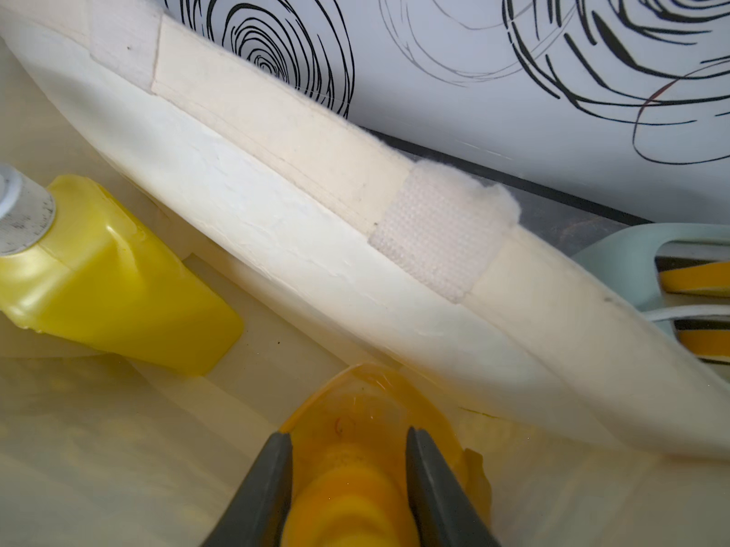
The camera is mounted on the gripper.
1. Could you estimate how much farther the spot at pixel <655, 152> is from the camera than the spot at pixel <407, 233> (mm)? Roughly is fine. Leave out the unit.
274
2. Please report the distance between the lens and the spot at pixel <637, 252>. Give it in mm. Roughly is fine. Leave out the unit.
227
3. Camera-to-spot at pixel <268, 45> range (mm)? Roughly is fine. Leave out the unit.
445
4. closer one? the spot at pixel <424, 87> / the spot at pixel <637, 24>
spot at pixel <637, 24>
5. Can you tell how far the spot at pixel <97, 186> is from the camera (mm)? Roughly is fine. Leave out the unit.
158
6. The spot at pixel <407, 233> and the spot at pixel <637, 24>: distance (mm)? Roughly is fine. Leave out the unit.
368
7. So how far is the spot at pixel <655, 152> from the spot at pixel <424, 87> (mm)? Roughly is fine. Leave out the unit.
286
